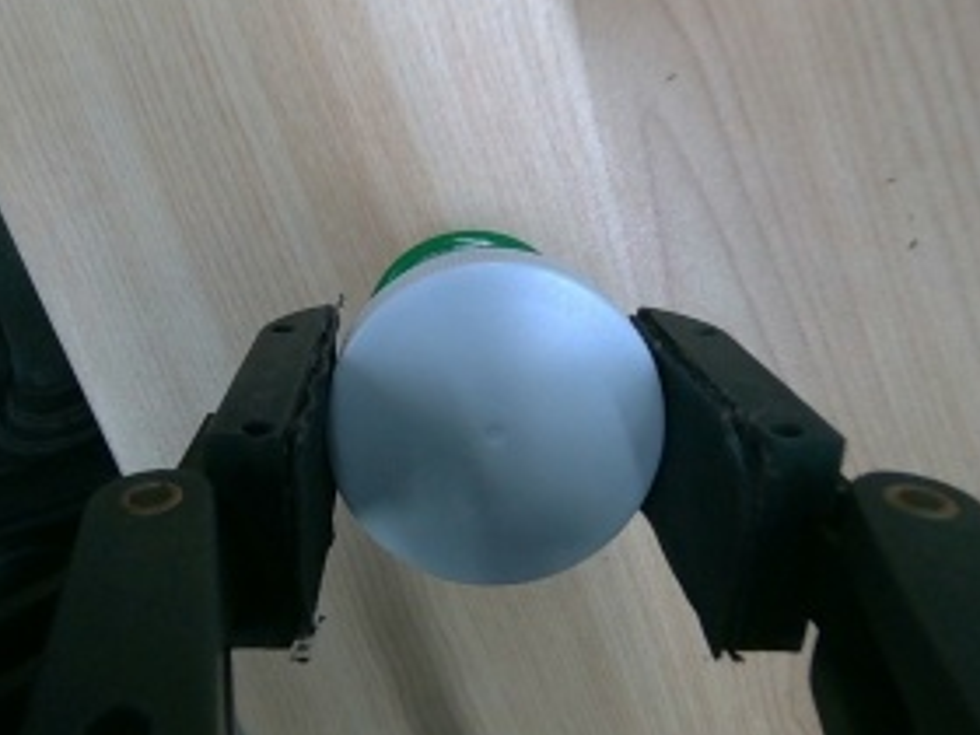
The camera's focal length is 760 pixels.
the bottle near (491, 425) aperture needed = 1.5 in
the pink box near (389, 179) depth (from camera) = Not found
